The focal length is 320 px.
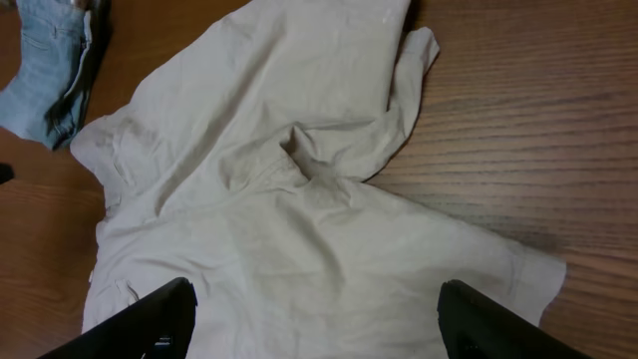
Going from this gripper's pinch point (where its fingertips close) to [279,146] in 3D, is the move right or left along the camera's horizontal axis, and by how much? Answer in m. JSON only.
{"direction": "left", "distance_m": 0.038}

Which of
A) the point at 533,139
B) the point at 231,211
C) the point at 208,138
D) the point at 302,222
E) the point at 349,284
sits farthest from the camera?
the point at 208,138

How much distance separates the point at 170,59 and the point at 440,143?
0.39 metres

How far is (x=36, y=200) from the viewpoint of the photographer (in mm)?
566

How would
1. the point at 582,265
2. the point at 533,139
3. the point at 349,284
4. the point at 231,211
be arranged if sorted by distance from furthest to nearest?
the point at 231,211 → the point at 349,284 → the point at 533,139 → the point at 582,265

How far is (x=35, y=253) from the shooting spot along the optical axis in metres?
0.54

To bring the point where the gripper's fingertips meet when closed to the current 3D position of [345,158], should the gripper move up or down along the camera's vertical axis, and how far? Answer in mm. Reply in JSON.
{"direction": "up", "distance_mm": 55}

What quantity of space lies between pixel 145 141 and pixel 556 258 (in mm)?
494

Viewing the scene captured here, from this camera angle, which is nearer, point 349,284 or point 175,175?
point 349,284

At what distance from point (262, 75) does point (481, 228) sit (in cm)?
28.9

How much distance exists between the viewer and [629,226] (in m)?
0.23

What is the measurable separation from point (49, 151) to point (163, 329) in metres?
0.67

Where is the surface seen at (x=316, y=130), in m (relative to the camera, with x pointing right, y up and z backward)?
(0.000, 0.051, -0.346)

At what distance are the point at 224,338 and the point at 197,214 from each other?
145 mm

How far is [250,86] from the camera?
0.40m

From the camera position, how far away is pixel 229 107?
404 mm

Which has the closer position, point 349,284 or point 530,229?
point 530,229

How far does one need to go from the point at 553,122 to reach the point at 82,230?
0.62 metres

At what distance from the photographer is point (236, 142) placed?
38.9 centimetres

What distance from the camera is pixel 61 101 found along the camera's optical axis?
51.2 centimetres

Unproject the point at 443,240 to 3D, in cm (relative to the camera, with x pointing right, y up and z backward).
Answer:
(11.0, -5.4, -27.9)

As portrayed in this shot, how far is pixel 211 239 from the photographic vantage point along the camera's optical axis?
0.38 meters

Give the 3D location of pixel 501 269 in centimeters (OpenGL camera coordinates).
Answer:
(14.9, -7.3, -25.8)

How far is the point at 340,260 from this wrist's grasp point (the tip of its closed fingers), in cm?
22.7

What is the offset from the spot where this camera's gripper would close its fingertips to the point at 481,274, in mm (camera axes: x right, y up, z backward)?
(136, -44, -168)

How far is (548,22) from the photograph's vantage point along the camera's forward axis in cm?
26.8

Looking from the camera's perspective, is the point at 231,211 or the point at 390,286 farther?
the point at 231,211
